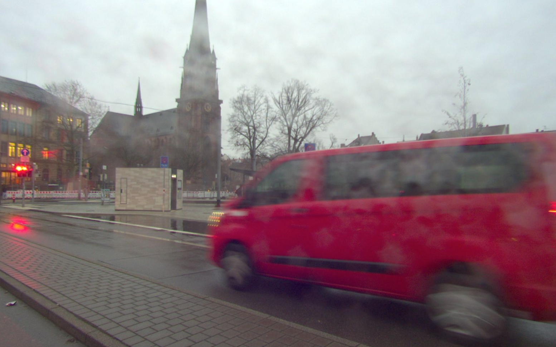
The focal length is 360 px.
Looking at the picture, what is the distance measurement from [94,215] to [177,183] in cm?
603

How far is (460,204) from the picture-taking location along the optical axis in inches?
136

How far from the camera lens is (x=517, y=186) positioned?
10.7 feet

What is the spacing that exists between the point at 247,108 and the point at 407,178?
67.0 metres

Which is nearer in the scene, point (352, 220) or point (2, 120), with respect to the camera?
point (352, 220)

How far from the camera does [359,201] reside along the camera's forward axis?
160 inches

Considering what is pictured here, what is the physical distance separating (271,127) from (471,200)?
64857 millimetres

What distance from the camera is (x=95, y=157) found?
6370cm

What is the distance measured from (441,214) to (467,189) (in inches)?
12.8

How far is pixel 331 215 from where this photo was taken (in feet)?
13.8

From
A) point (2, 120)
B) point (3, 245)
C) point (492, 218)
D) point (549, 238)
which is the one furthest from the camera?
point (2, 120)

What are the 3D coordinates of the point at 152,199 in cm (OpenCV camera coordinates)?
(-825, 164, 2300)

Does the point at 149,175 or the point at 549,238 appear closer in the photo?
the point at 549,238

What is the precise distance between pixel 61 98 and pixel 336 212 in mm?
73855

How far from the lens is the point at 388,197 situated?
3.88 meters

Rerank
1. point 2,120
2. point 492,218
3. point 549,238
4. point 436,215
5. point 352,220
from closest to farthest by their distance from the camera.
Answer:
point 549,238, point 492,218, point 436,215, point 352,220, point 2,120

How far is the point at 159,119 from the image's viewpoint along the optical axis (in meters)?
19.4

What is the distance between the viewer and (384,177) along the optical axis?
3.90 m

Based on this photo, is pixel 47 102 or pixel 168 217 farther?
pixel 47 102

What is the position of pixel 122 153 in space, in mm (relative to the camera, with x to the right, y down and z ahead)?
(-34250, -4245, 77333)

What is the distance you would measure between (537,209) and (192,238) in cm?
983

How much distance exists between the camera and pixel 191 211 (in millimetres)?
25061

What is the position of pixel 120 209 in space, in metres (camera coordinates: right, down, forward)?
(-10.35, 2.30, 23.07)
